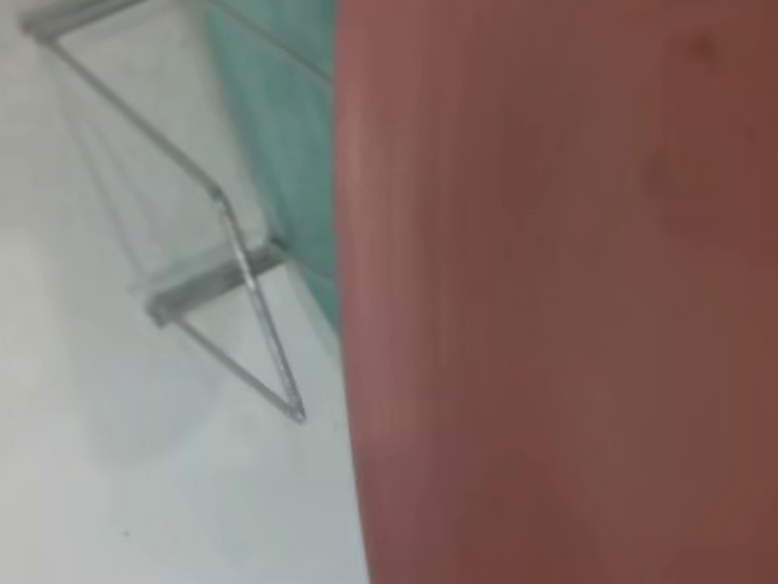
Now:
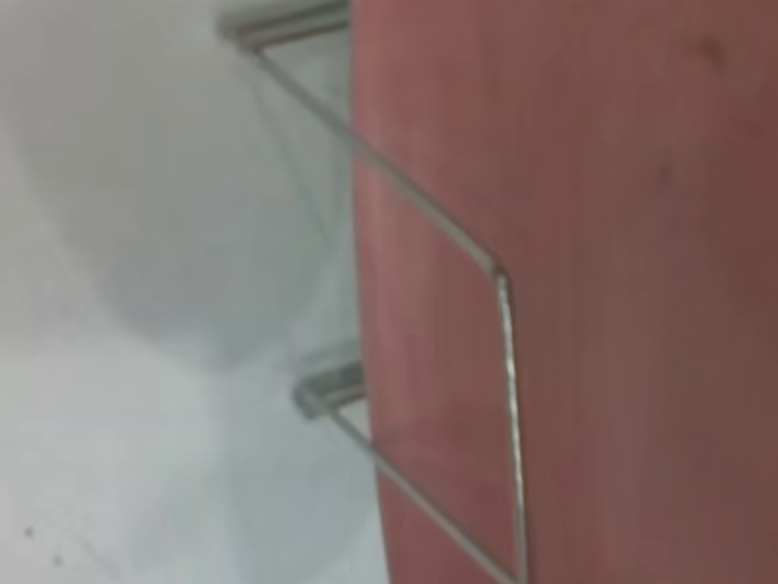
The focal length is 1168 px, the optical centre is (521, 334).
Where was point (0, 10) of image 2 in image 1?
out of view
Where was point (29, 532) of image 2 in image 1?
out of view
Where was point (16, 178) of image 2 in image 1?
out of view
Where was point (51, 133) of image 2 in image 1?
out of view
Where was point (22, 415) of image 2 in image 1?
out of view
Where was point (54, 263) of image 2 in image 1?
out of view
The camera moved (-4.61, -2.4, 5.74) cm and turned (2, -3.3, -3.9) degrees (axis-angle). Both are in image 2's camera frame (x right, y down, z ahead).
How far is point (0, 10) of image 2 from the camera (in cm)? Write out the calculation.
In image 1: out of view, so can't triangulate
Estimated depth ≈ 21.5 cm
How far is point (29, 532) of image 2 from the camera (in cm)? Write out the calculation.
In image 1: out of view, so can't triangulate
Estimated depth ≈ 25.5 cm
